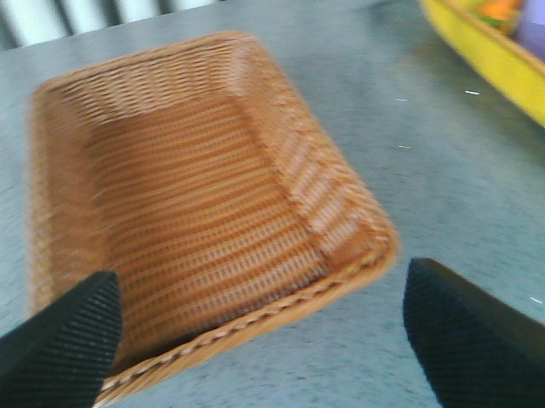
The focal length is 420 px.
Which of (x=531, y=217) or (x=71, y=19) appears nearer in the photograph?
(x=531, y=217)

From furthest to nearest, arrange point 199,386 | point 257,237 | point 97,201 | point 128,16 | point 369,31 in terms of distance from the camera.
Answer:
point 128,16, point 369,31, point 97,201, point 257,237, point 199,386

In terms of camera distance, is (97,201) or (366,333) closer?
(366,333)

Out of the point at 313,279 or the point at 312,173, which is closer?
the point at 313,279

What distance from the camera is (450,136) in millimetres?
443

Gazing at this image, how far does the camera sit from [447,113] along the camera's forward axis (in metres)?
0.466

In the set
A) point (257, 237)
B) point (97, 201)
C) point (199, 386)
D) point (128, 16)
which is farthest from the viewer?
point (128, 16)

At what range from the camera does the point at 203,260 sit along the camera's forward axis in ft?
1.135

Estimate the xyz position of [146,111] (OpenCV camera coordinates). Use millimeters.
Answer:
(-143, -83, 472)

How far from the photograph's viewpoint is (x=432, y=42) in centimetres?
55.5

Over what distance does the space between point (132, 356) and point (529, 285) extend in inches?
12.04

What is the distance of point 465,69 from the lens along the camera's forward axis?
20.31 inches

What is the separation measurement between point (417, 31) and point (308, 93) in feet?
0.646

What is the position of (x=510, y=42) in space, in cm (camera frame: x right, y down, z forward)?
(23.8, -14.4, 42.2)

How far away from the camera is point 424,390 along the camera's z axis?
0.943 ft

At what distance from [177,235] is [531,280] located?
29.1 cm

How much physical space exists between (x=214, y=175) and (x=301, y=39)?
0.905ft

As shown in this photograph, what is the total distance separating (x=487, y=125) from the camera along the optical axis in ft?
1.474

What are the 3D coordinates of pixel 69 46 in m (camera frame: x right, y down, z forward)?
(-0.286, -0.195, 0.592)

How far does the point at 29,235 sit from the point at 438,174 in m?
0.358

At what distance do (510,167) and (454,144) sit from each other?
0.184 ft

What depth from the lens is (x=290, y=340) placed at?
313mm

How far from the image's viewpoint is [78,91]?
442mm
